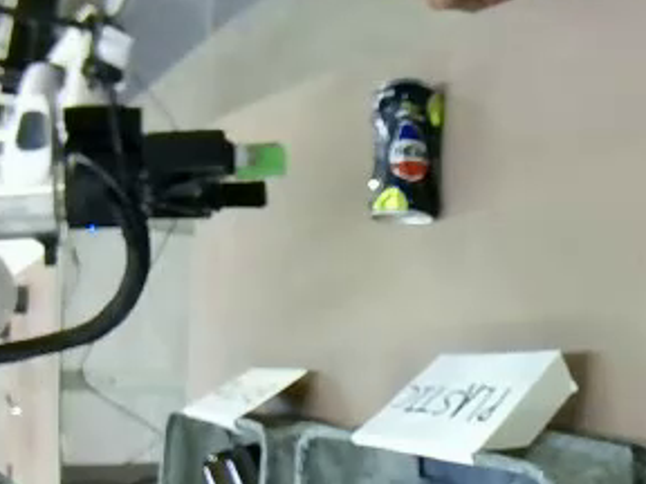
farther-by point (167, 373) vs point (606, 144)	101.9 inches
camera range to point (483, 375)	20.8 inches
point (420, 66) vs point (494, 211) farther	point (420, 66)
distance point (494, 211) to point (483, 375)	5.4 inches
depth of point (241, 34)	130.9 inches
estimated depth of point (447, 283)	25.4 inches
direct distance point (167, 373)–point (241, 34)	55.0 inches
